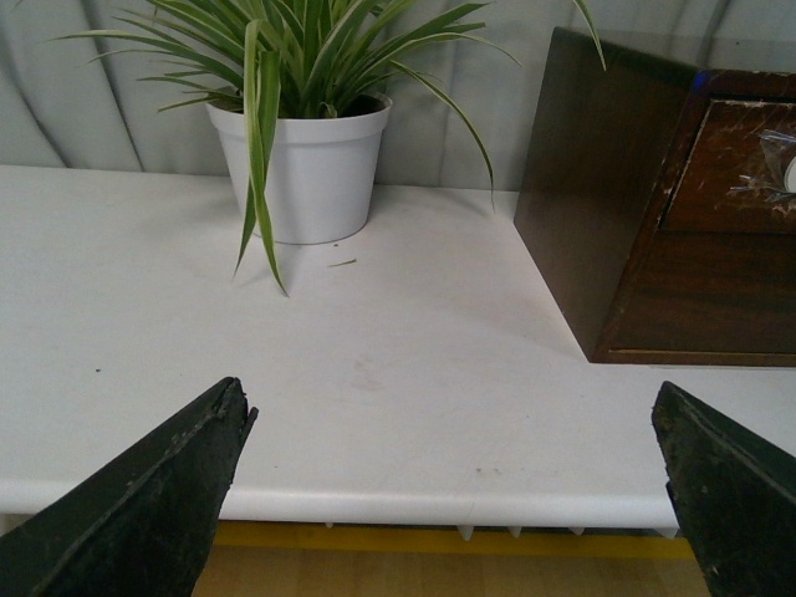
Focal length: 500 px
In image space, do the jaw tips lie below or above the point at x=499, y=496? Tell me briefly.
In the picture, the jaw tips are above the point at x=499, y=496.
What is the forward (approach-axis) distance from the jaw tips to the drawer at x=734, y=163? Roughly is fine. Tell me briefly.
It's 22 centimetres.
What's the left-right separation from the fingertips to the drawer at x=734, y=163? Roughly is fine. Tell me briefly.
19 centimetres right, approximately.
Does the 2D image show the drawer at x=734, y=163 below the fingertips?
No.
